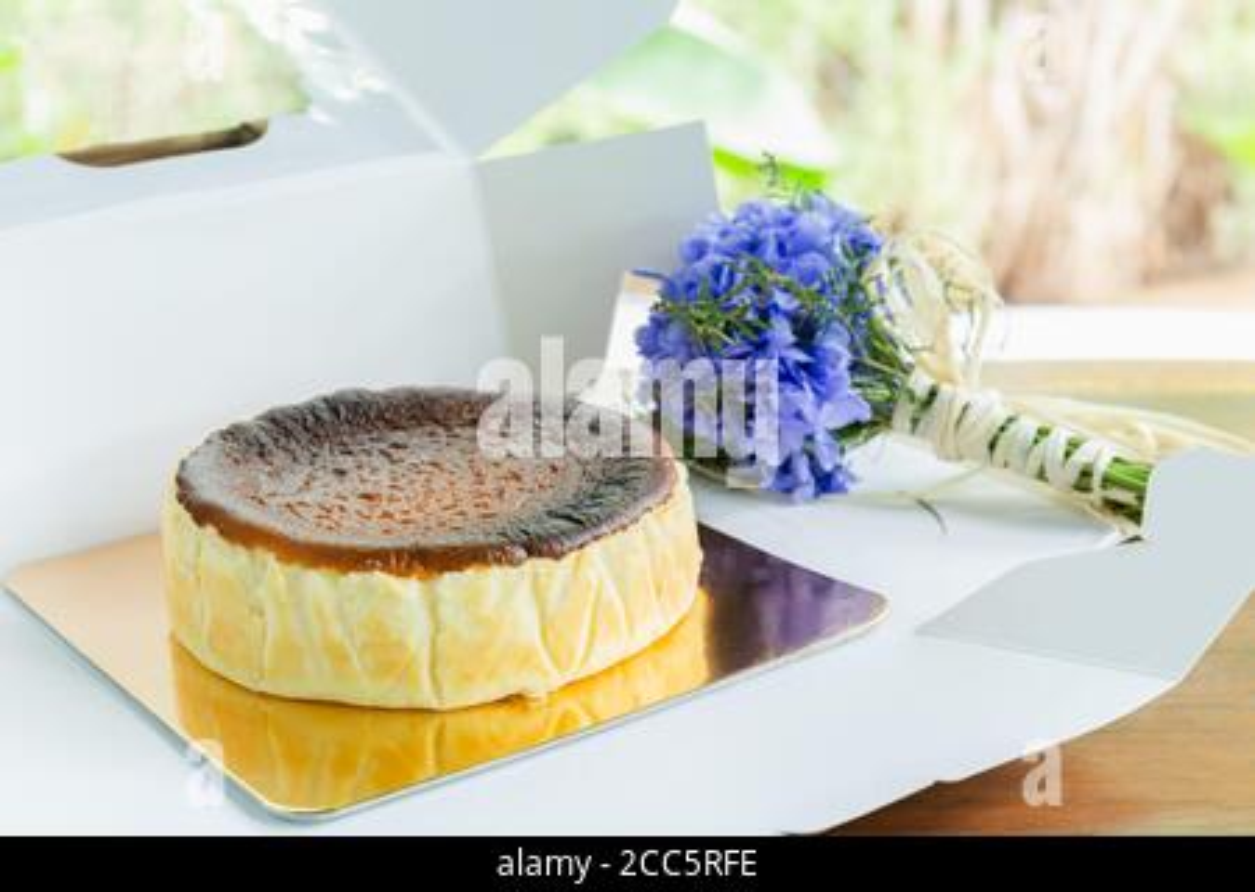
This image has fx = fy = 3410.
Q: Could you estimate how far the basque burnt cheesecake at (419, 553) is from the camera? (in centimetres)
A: Approximately 113.5 centimeters
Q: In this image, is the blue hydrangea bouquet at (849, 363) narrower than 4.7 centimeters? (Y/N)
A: N
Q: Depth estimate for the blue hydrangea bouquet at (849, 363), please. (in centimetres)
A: Approximately 133.9 centimeters
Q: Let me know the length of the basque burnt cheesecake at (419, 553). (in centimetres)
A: Approximately 18.3 centimeters
